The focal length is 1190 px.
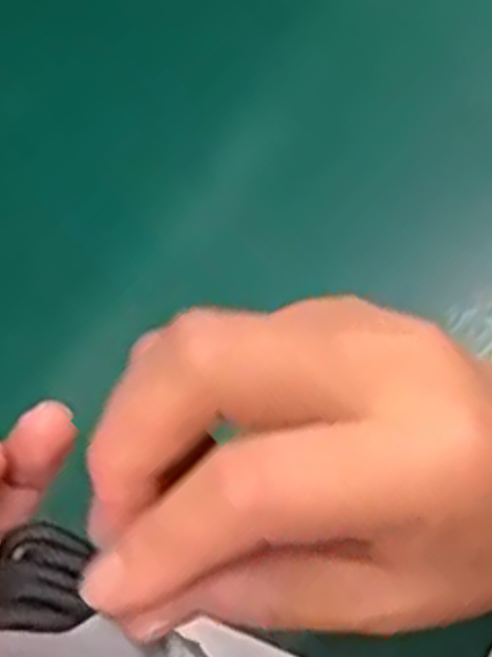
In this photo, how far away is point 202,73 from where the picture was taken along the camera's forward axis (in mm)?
524

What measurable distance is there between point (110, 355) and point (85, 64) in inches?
5.13

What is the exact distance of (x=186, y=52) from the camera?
524 mm

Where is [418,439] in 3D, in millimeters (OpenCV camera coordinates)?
(33, 21, 231)

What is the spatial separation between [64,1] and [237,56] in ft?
0.267

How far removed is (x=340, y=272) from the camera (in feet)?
1.717

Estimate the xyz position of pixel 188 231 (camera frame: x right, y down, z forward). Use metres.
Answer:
(-0.026, -0.044, 0.537)

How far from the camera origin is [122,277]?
0.542 m

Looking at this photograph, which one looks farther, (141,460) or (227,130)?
(227,130)

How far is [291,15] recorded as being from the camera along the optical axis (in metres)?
0.508

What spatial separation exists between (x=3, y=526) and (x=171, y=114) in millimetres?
285

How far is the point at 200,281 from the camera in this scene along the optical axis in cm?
54.2

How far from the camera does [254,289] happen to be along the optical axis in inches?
21.12

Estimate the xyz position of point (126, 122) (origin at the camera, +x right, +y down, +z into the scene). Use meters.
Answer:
(-0.054, -0.092, 0.535)

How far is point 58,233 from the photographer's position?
543 millimetres

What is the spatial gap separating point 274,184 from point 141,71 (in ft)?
0.257

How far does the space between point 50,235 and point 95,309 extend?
0.039 metres

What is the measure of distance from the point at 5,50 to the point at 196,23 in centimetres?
8.8

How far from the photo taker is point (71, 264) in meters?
0.542
